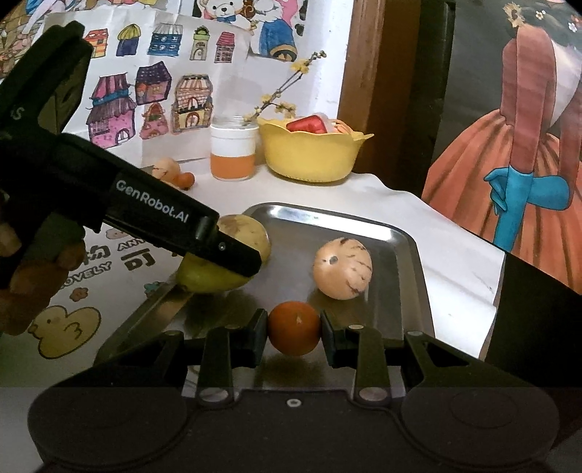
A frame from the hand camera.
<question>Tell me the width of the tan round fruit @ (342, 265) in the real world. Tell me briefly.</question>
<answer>Somewhere near 4.7 cm.</answer>
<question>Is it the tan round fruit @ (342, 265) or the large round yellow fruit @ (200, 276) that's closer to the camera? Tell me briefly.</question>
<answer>Closer: the large round yellow fruit</answer>
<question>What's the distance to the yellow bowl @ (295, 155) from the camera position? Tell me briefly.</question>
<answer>Approximately 43.2 cm.</answer>
